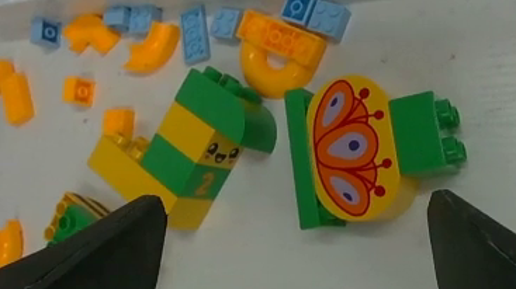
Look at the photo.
Query: Horizontally speaking, is the green lego near (422, 115) between the studded green brick near (194, 181) and the left edge of the image?
Result: no
Query: When rendering a z-buffer whose values increase with distance from the camera, which has the larger value, the yellow lego near (13, 87) or the green lego near (422, 115)?
Result: the yellow lego
Query: Comparing closeness to the camera, which of these claims is a mistake: the yellow lego near (13, 87) is nearer or the green lego near (422, 115) is nearer?
Result: the yellow lego is nearer
Query: To push the yellow lego near (13, 87) closer to the studded green brick near (194, 181), which way in the camera image should the gripper shove it, left or right?
Result: right
